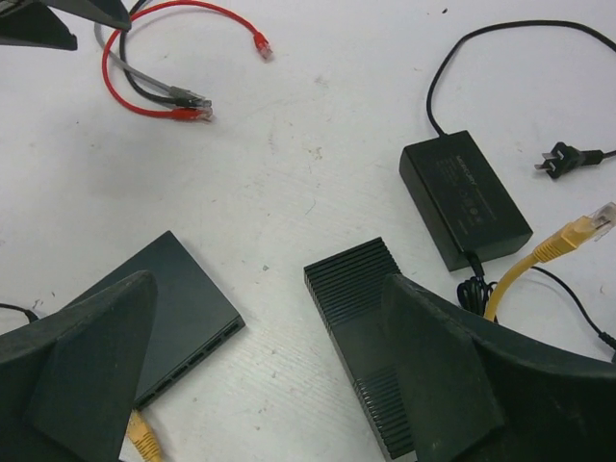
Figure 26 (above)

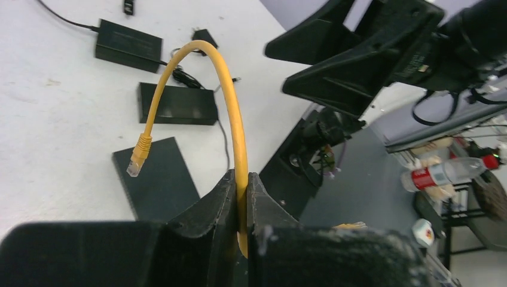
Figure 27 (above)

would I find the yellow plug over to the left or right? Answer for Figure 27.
left
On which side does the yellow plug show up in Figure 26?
right
